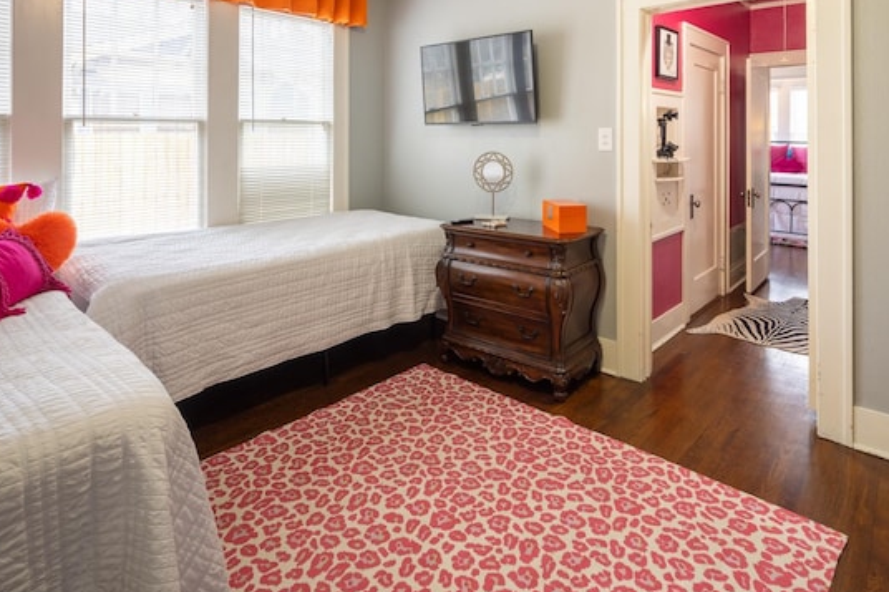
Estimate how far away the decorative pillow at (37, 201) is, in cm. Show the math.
Edge pixels: (56, 180), (16, 224)
Real size ≈ 27.9 cm
Size in the image = √((56 − 16)² + (224 − 180)²) = 59 px
Focal length ≈ 600 px
Distance from the camera = focal length × real size ÷ size in the image = 600 × 27.9 ÷ 59 = 283.7 cm
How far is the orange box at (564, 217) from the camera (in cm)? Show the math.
Edge pixels: (541, 217), (587, 217)
Real size ≈ 24.0 cm
Size in the image = 587 − 541 = 46 px
Distance from the camera = focal length × real size ÷ size in the image = 600 × 24.0 ÷ 46 = 313.0 cm
